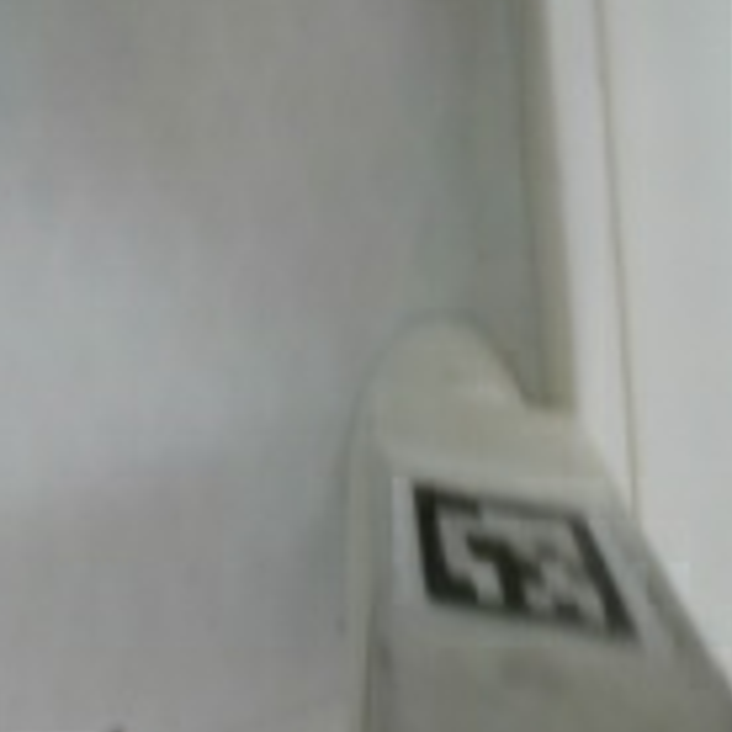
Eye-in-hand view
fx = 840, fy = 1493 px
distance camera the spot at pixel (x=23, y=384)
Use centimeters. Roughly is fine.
Maybe 14cm.

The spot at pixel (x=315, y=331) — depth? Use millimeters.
Roughly 143mm.

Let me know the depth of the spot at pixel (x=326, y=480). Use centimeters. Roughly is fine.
The spot at pixel (x=326, y=480) sits about 15cm away.

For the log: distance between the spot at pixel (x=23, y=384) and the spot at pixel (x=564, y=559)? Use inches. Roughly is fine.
About 4in apart.

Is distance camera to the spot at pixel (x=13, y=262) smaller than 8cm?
No.

